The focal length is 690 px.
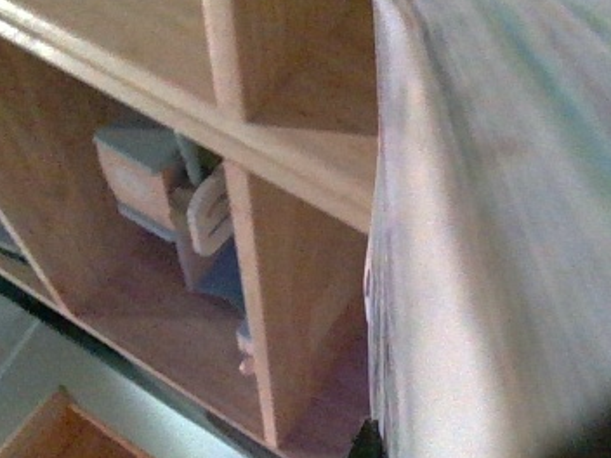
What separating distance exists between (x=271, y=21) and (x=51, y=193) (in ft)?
1.712

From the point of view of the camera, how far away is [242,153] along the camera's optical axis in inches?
13.51

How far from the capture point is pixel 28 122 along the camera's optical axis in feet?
2.244

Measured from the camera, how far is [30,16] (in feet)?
1.266

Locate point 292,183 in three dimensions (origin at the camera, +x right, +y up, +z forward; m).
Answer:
(-0.006, 0.022, 0.339)

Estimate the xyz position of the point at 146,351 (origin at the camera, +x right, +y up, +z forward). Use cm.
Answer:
(-20.3, -15.8, 89.3)

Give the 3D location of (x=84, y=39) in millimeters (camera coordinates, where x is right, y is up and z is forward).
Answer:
(-112, 96, 370)

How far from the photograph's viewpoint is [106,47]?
364mm

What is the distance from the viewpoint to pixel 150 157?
2.002ft

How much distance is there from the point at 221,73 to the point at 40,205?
1.662 feet

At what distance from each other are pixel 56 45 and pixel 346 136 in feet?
0.551

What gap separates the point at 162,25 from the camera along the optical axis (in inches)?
14.63

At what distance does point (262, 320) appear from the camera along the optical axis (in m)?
0.505

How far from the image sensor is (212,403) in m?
0.855

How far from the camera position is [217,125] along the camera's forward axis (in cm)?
33.5
